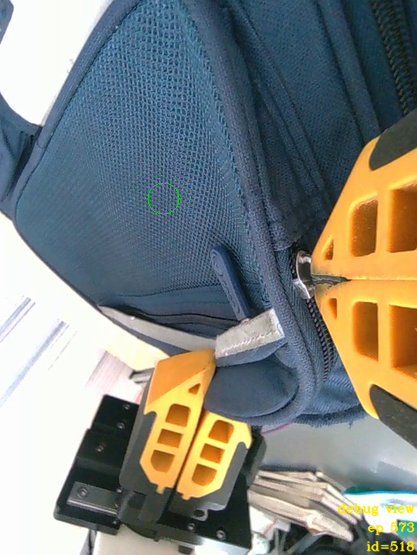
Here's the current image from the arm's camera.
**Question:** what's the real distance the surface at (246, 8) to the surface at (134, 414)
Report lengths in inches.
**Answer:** 8 in

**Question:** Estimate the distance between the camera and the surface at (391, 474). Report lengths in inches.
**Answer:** 22 in

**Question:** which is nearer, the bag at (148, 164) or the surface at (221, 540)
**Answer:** The bag at (148, 164)

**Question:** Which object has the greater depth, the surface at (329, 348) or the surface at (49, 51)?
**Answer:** The surface at (49, 51)

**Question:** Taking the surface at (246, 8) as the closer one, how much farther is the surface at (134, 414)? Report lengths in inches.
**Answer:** 5 in

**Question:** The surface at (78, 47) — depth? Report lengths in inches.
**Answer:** 5 in

